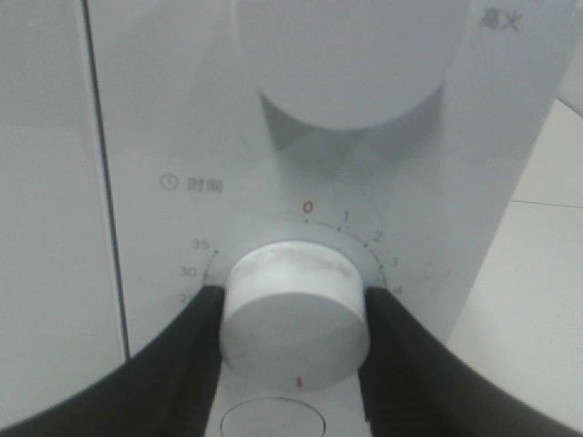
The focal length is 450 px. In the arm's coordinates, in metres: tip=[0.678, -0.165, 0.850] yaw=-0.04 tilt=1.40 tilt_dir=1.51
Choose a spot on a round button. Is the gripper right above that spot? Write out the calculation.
Round button: at (273, 424)
Where the gripper would land: (292, 320)
Gap right in the picture ≈ 0.002 m
Gap up in the picture ≈ 0.006 m, ignoring height (the point only appears below the landing spot because of the viewpoint)
Picture right, in the arm's axes = (cos(yaw), sin(yaw)) = (cos(-0.04), sin(-0.04)) = (0.999, -0.040)
Picture up, in the arm's axes = (-sin(yaw), cos(yaw)) = (0.040, 0.999)
Move = gap right × picture right + gap up × picture up = 0.002 × (0.999, -0.040) + 0.006 × (0.040, 0.999) = (0.002, 0.006) m
Goal = tip + move = (0.678, -0.165) + (0.002, 0.006) = (0.680, -0.159) m
Length of the move = √(0.002² + 0.006²) = 0.006 m
Lined up (within 0.02 m)? 0.006 < 0.02, so yes
